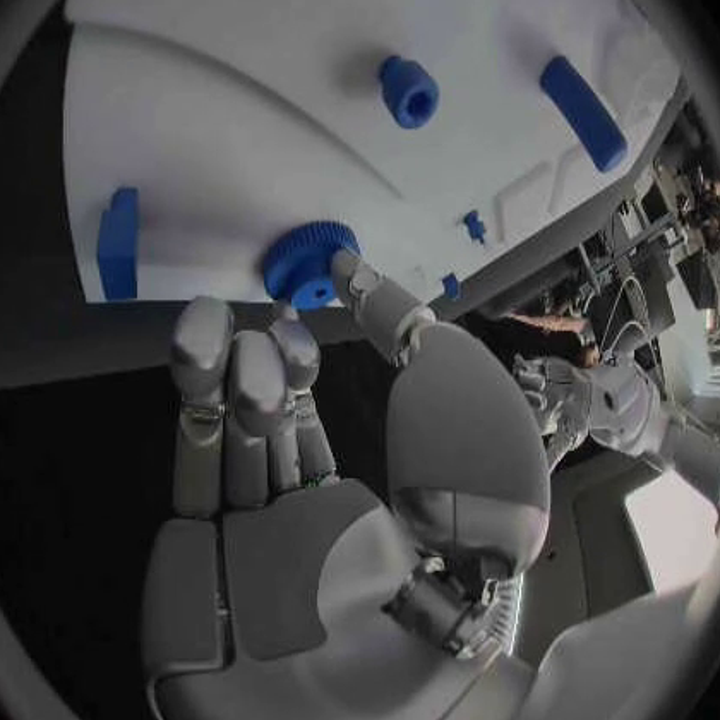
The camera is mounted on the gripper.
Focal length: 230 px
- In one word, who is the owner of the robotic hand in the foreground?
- Unknown
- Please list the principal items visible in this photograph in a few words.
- Robotic hands, blue gear, other blue parts, white surface
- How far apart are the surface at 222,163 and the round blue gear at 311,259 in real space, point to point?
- 6.5 cm or so.
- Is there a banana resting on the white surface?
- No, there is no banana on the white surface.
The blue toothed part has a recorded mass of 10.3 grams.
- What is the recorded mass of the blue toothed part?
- The recorded mass of the blue toothed part is 10.3 grams.
